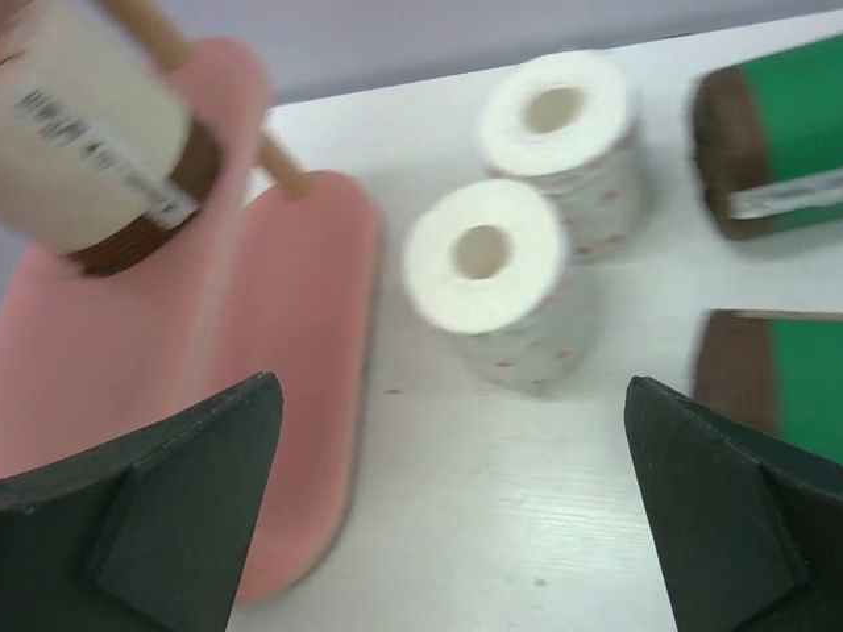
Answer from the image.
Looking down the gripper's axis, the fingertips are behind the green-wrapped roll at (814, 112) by 22 cm.
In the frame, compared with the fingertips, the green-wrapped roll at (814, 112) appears higher.
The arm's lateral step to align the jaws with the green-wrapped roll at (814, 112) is 21 cm to the right.
